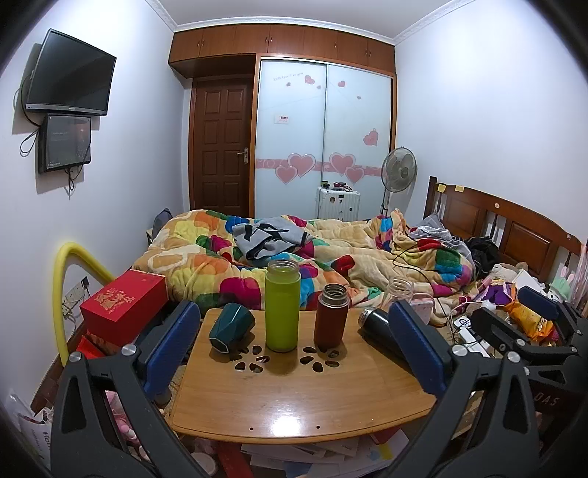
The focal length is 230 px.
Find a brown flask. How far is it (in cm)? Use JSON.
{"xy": [332, 316], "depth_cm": 39.6}
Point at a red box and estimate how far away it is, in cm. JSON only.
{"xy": [123, 305], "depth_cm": 44.3}
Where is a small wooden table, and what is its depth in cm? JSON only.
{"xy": [294, 401], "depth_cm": 29.9}
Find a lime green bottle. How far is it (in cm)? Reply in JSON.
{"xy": [282, 307], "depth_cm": 37.4}
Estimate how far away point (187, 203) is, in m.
2.87
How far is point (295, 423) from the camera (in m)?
0.26
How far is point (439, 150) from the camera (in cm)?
152.9
